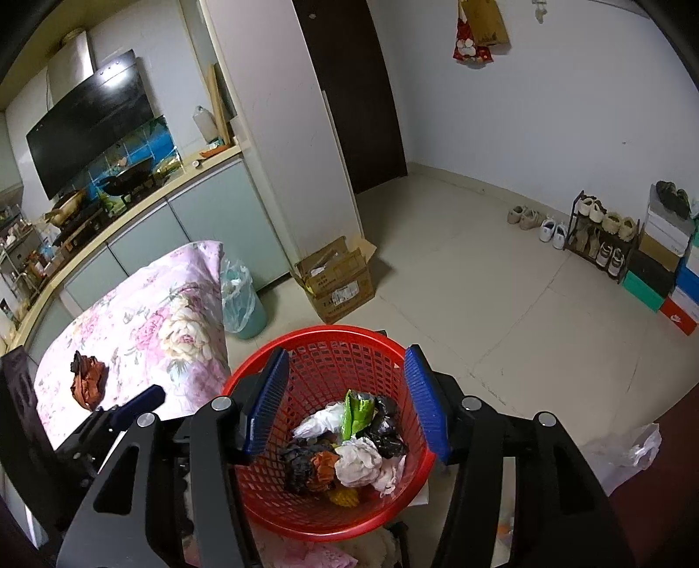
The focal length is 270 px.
1. Of the surface at 353,514 and the surface at 277,452, which has the smaller depth?
The surface at 353,514.
2. 400 mm: is the surface at 248,145 farther than that from the camera? Yes or no?
Yes.
3. Can you see whether the surface at 327,237 or the surface at 282,496 is farther from the camera?
The surface at 327,237.
4. I need to know: is the surface at 324,197 over 2000 mm from the camera? Yes or no?
No.
